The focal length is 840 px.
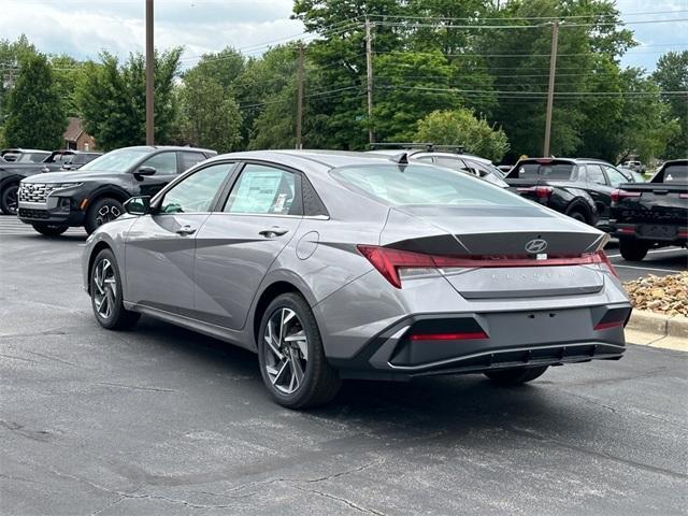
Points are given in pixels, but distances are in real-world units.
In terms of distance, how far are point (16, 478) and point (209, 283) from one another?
217 cm

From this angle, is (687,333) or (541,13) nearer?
(687,333)

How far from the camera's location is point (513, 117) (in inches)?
2657

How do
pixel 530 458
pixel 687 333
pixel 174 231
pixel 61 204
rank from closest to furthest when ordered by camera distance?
1. pixel 530 458
2. pixel 174 231
3. pixel 687 333
4. pixel 61 204

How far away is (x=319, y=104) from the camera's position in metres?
64.4

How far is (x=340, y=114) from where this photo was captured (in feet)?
203

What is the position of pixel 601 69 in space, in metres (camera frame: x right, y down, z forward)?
(22.19, -16.26, 72.25)

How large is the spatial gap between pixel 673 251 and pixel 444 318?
13.6 m

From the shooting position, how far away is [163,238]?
20.9 ft

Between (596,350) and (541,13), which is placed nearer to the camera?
(596,350)

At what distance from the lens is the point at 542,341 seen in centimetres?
459

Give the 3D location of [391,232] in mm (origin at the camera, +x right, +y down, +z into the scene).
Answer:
(261, -138, 4574)

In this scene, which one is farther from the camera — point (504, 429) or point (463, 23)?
point (463, 23)

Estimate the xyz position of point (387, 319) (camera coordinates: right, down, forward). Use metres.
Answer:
(0.23, 0.32, 4.38)

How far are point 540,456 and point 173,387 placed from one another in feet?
7.96

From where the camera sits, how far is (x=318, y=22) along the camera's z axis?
63250 millimetres

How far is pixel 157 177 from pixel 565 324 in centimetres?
1187

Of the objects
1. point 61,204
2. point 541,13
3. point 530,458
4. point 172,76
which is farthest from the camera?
point 541,13

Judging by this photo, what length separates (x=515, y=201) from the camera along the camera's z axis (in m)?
5.44

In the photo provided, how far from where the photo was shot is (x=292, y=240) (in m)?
5.12

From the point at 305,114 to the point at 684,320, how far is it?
57.8 meters

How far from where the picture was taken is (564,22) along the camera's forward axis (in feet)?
240

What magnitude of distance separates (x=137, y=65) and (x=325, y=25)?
24.9m
